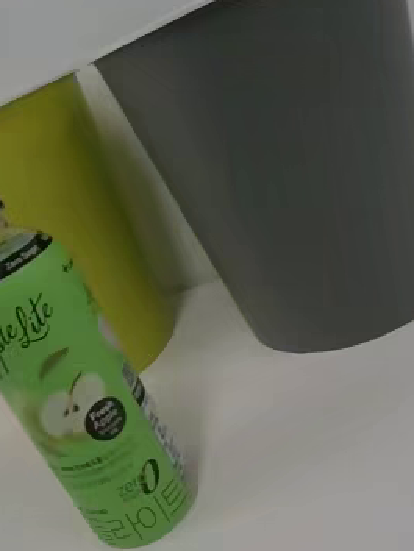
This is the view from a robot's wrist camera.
[request] Which sits further from the lens, the surface at <174, 389> or the surface at <411, 234>?
[reply] The surface at <174, 389>
[request] Check whether the distance from the camera to the surface at <83, 475> is below 70 cm. Return a boolean.
[reply] True
[request] Need to know the nearer one: the surface at <67, 373> or the surface at <413, 184>.
[reply] The surface at <67, 373>
[request] Camera distance of the surface at <174, 515>?
[reply] 31.9 cm
[request] Would you say the surface at <94, 464> lies more than 40 cm from where the camera is? Return a boolean.
[reply] False
[request] Estimate, in the real 3D scene, the distance from the surface at <94, 464> to the surface at <411, 234>.
[reply] 23.9 cm
[request] Distance from the surface at <174, 389> to the surface at <174, 515>?
[reply] 14.2 cm
